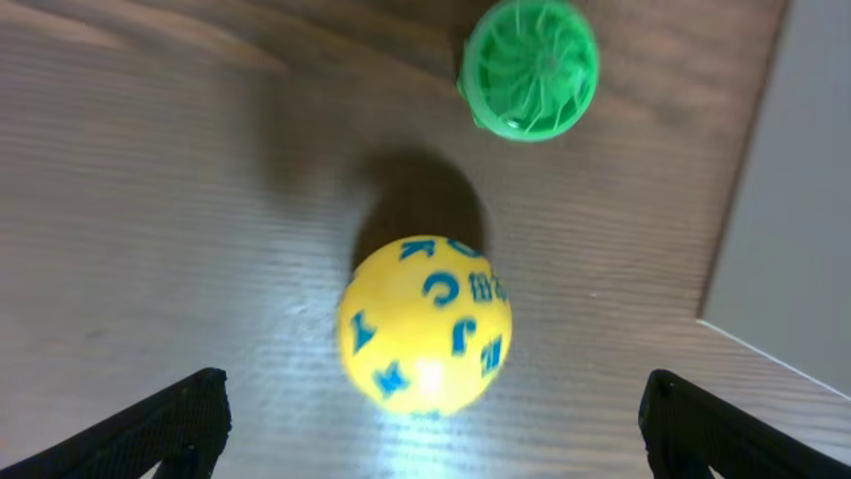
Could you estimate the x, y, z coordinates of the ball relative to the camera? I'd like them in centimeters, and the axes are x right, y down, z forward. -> (-0.1, 3.2, 13.4)
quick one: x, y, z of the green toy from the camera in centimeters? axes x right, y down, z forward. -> (3.6, -6.2, 15.5)
